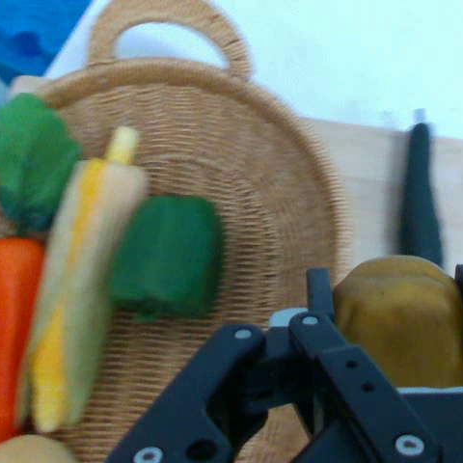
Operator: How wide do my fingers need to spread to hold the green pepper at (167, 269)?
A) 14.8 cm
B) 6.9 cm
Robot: B)
